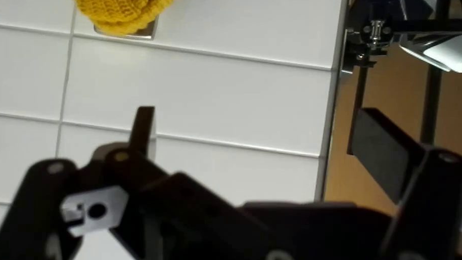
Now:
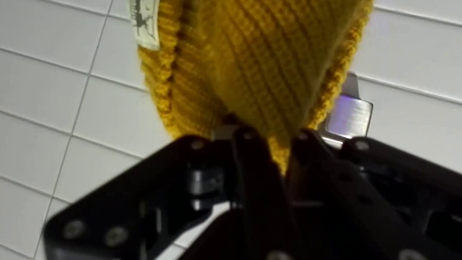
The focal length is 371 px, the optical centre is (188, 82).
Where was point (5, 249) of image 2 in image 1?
out of view
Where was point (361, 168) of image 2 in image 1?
on the gripper
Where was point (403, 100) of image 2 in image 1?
out of view
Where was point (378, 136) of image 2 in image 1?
[186, 24]
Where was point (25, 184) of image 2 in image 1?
out of view
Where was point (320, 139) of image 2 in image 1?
on the gripper
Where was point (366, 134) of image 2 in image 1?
[172, 24]
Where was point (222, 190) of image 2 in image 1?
on the gripper
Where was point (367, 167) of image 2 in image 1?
on the gripper
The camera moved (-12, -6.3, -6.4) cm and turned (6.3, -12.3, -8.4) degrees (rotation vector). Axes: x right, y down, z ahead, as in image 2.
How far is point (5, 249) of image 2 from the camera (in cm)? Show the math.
In image 1: out of view, so can't triangulate
Depth by eye ~ 45.3 cm
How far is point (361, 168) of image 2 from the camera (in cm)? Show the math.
In image 1: it moves with the camera, so can't triangulate
Depth by eye ~ 11.4 cm
